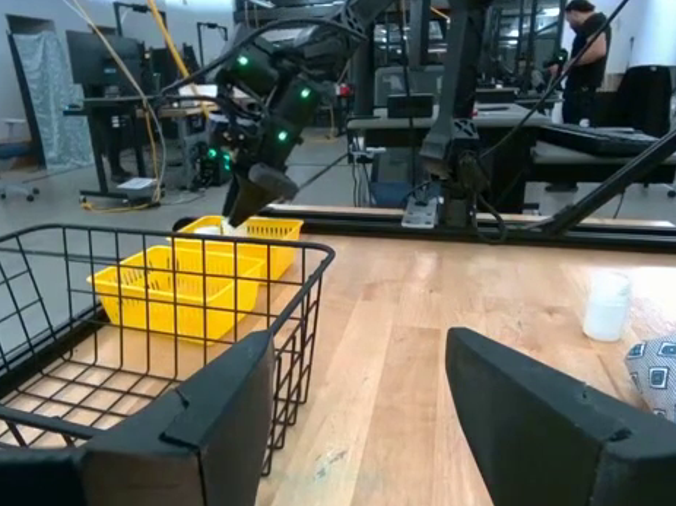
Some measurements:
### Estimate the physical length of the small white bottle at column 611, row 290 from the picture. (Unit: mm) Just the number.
67

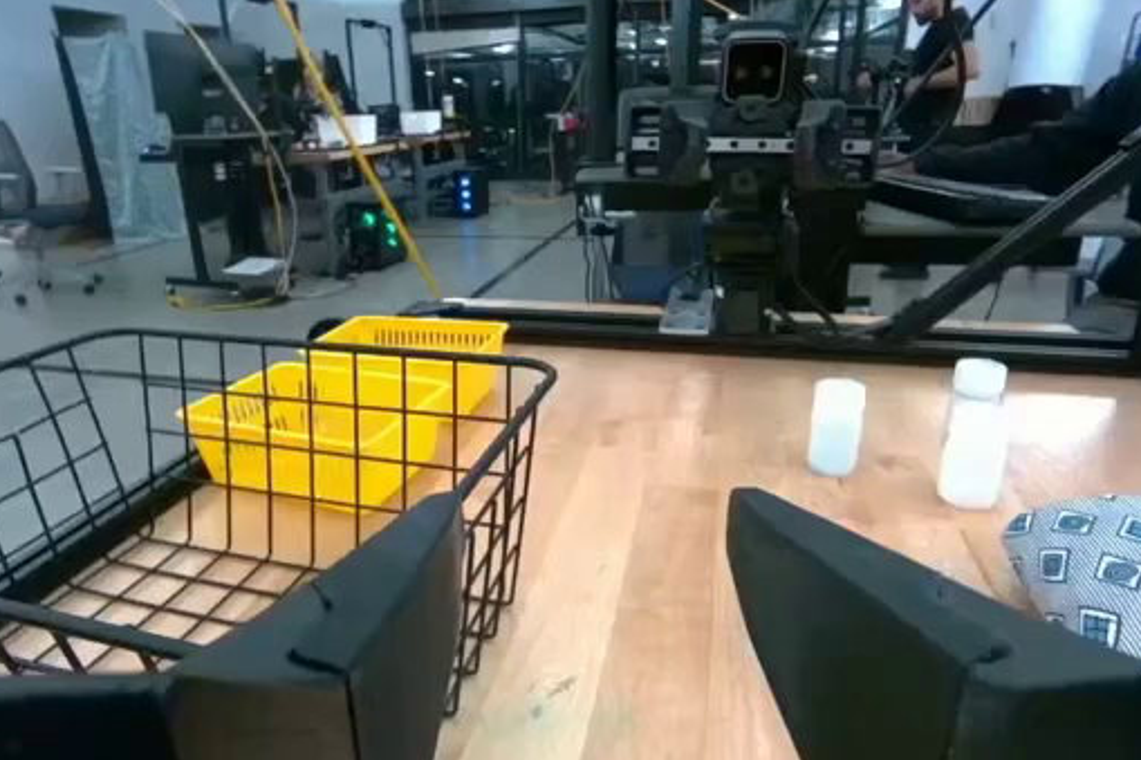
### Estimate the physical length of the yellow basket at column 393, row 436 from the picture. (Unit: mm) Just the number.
174

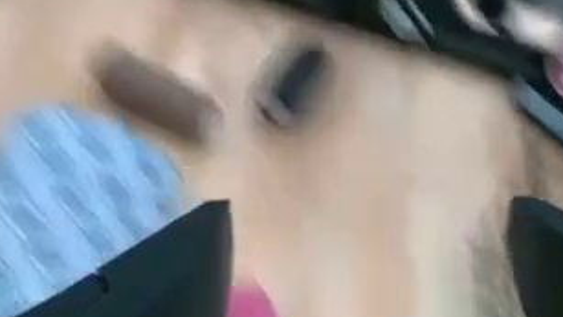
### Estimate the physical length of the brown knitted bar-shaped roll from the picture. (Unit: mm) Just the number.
108

